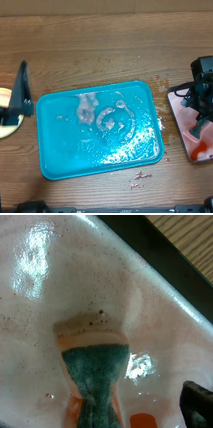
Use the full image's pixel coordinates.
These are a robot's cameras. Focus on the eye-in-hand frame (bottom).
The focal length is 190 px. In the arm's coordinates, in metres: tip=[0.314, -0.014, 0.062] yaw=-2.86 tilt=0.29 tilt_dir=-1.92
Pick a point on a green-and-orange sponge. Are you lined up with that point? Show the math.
Green-and-orange sponge: at (95, 375)
Where the gripper would land: (80, 368)
Error right in the picture ≈ 0.008 m
Error up in the picture ≈ -0.003 m
Picture right, in the arm's axes = (cos(yaw), sin(yaw)) = (cos(-2.86), sin(-2.86)) = (-0.961, -0.278)
Picture up, in the arm's axes = (-sin(yaw), cos(yaw)) = (0.278, -0.961)
Move = error right × picture right + error up × picture up = 0.008 × (-0.961, -0.278) + (-0.003) × (0.278, -0.961) = (-0.009, 0.001) m
New position = tip + move = (0.314, -0.014) + (-0.009, 0.001) = (0.305, -0.013) m
Length of the move = √((-0.009)² + 0.001²) = 0.009 m
Lined up (within 0.02 m)? 0.009 < 0.02, so yes
